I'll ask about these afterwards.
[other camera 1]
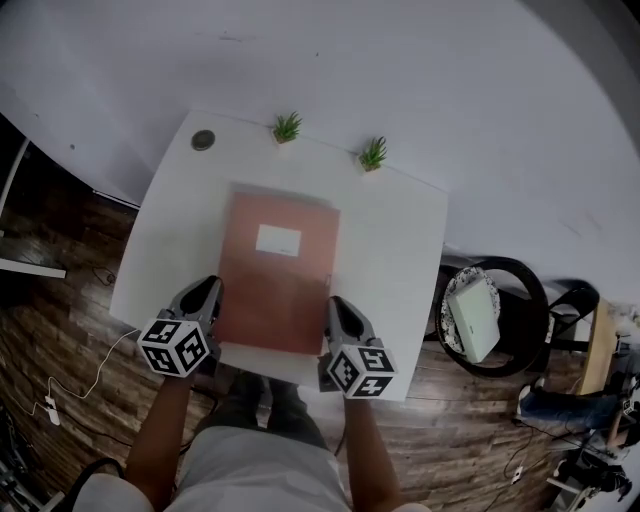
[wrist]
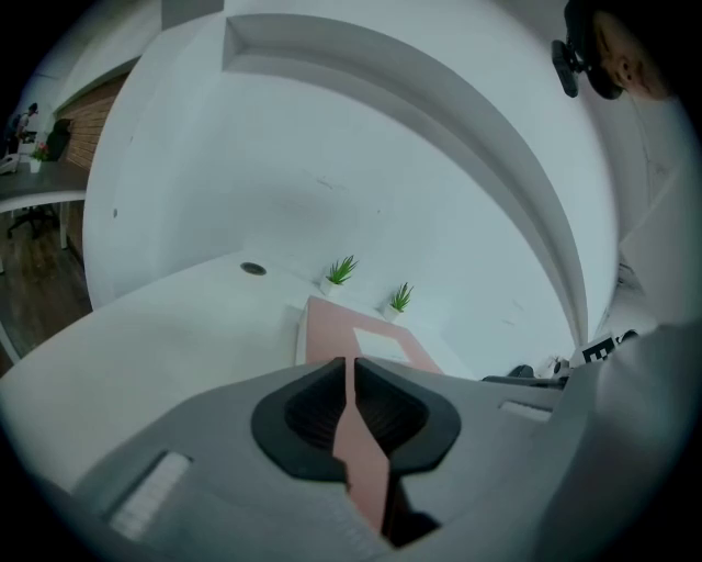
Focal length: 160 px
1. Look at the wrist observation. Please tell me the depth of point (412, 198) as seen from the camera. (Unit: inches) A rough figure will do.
18 inches
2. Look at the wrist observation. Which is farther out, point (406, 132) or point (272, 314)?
point (406, 132)
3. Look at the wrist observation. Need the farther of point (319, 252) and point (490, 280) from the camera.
point (490, 280)
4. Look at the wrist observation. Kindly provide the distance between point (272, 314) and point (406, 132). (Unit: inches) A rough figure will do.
25 inches
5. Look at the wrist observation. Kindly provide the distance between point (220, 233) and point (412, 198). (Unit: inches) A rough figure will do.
24 inches
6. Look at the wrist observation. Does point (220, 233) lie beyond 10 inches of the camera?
yes
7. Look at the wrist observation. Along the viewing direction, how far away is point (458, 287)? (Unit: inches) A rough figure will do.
23 inches
